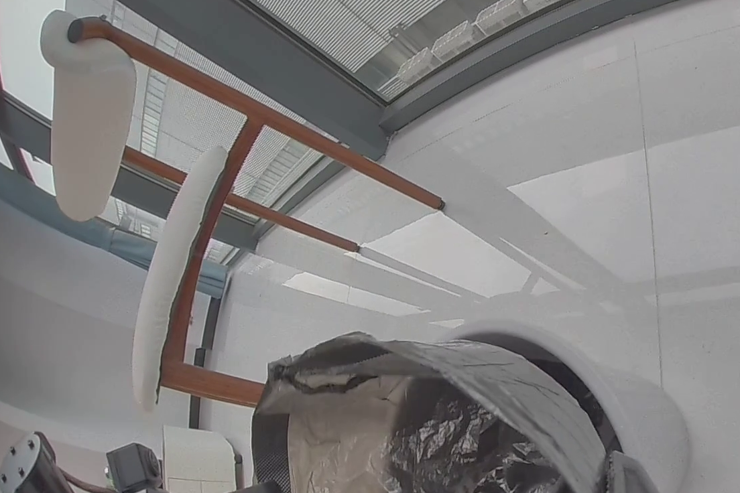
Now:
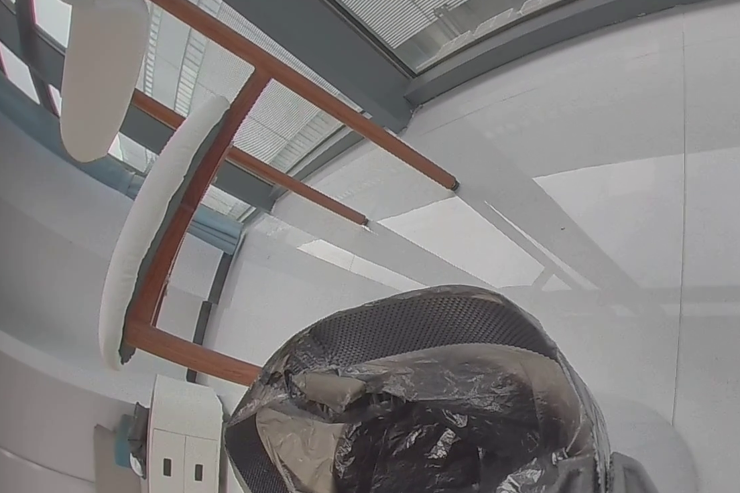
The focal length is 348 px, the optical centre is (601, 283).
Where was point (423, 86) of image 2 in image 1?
[396, 113]
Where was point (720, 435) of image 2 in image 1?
[707, 399]
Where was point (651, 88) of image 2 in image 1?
[612, 97]
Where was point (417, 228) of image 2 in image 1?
[405, 247]
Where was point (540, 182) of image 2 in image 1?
[515, 191]
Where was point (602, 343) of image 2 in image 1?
[593, 332]
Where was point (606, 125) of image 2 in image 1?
[575, 135]
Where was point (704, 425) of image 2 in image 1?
[692, 392]
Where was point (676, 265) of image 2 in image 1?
[651, 255]
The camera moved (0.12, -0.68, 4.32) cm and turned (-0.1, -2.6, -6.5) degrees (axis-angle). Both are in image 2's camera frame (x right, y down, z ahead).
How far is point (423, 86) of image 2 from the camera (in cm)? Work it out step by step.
Match in image 1: (396, 113)
Lens distortion: too large to triangulate
Depth ≈ 70.9 cm
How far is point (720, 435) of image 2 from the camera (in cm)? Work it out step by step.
Match in image 1: (707, 399)
Lens distortion: too large to triangulate
Depth ≈ 30.2 cm
